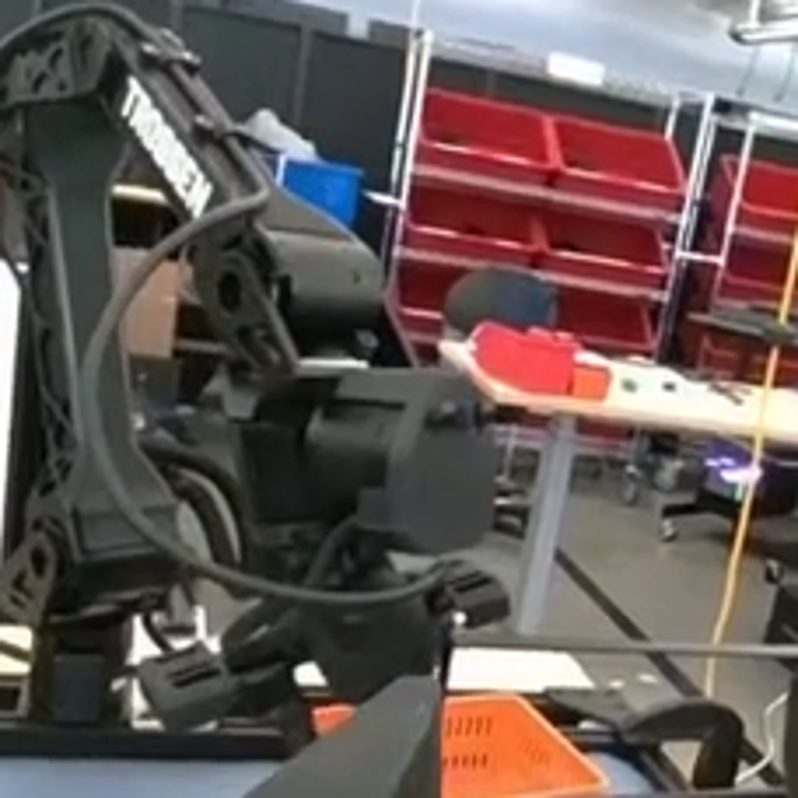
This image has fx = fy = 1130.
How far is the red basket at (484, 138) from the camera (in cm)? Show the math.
Real span ≈ 47.7 cm
Opposite edges: (422, 127), (553, 149)
Apparent span = √((553 - 422)² + (149 - 127)²) = 133 px
Depth = focal length × real span / apparent span = 1130 × 47.7 / 133 = 405.3 cm
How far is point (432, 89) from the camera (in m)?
3.978
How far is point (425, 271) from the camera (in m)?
3.983
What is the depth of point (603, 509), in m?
4.414
